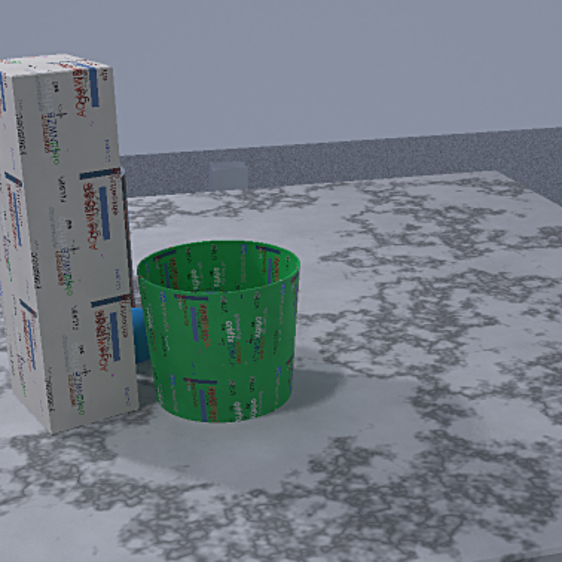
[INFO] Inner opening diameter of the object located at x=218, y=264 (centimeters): 10.2
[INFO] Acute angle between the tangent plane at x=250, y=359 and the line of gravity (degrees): 5
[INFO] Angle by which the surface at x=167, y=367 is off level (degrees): 85
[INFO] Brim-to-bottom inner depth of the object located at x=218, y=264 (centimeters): 8.3
